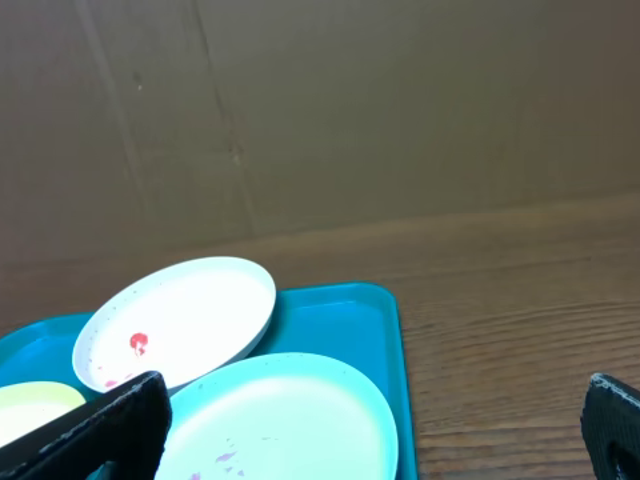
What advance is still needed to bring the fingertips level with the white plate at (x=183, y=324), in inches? About 11.3in along the axis.
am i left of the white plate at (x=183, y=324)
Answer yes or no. No
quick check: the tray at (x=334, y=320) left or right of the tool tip Hmm, left.
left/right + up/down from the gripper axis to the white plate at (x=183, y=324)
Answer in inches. It's 7.6in to the left and 7.4in down in the gripper's frame.
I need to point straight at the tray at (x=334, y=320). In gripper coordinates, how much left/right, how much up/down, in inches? The sideways and vertical offset from the gripper's axis to the tray at (x=334, y=320) is 1.6in to the left and 7.0in down.
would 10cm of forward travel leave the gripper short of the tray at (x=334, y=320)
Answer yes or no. Yes
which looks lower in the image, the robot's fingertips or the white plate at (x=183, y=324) The robot's fingertips are lower in the image.
